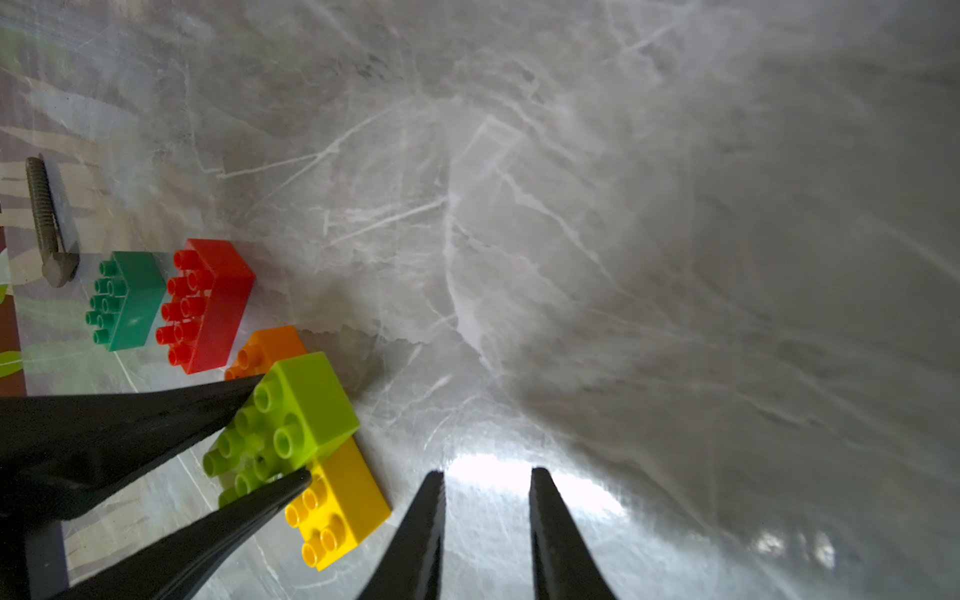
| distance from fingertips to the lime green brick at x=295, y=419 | 2.6 inches |
